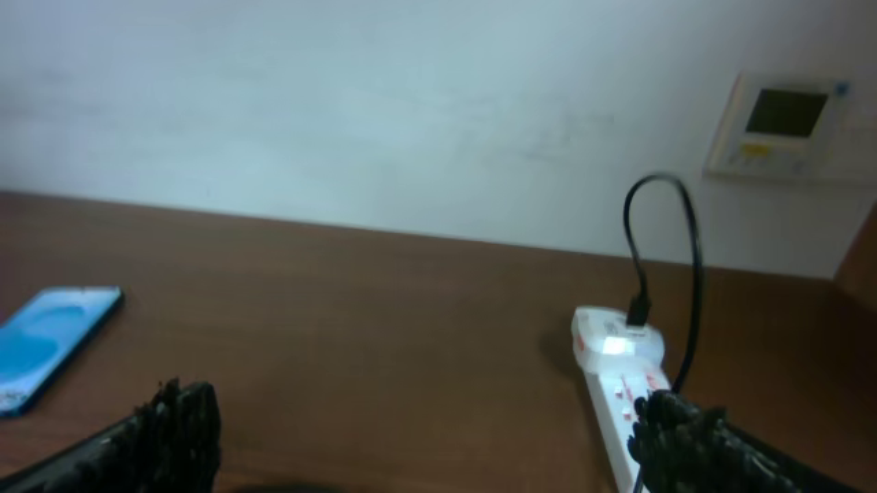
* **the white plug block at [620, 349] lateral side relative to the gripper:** Right.
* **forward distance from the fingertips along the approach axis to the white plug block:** 22.7 centimeters.
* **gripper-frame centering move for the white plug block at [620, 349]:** Right by 15.2 centimeters / down by 16.0 centimeters.
